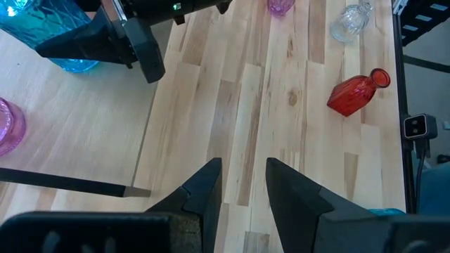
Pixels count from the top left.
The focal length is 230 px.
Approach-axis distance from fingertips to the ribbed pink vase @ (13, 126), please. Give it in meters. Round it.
0.11 m.
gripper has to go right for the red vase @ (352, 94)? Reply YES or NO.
YES.
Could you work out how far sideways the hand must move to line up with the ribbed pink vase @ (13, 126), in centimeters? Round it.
Left by 22 cm.
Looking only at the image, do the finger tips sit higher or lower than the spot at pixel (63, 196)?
Higher.
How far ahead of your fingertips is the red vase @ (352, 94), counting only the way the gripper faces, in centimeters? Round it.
33 cm.
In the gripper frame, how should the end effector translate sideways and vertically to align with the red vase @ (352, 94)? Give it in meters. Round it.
Right by 0.23 m and down by 0.03 m.
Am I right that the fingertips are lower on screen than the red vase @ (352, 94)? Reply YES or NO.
YES.
